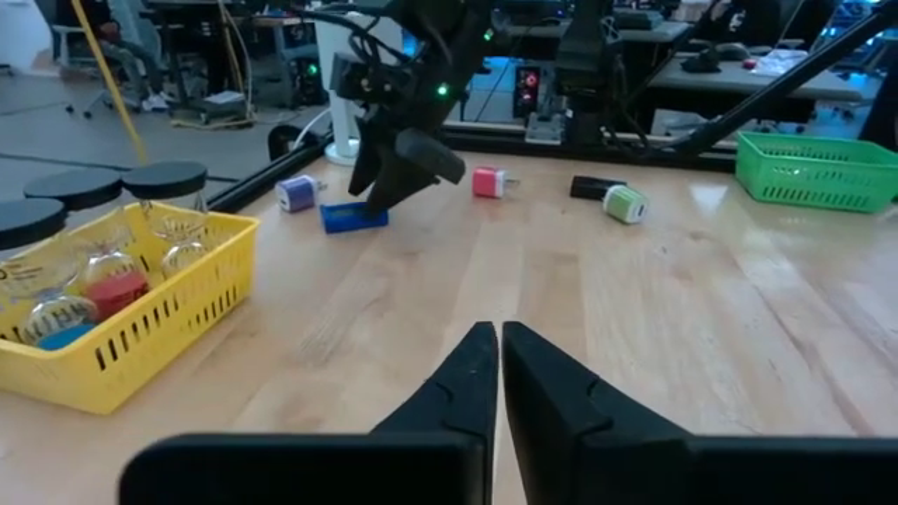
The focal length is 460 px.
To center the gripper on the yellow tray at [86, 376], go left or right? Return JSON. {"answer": "left"}
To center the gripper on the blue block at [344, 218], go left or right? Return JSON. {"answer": "left"}
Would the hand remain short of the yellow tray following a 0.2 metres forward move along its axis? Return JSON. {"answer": false}
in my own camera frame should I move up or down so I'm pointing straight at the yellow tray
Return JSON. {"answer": "down"}
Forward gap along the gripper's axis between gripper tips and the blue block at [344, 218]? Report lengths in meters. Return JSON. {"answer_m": 0.324}
